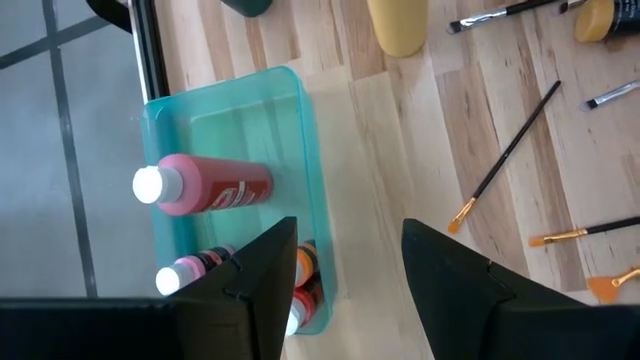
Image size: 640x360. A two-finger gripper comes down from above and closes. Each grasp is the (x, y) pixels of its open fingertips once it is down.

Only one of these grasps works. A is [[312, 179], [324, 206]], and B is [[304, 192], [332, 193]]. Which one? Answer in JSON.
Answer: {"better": "B", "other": "too_narrow"}

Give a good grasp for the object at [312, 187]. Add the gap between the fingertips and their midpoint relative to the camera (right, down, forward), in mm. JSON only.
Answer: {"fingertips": [[305, 194], [330, 193]], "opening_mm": 27, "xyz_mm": [-4, 11, 330]}

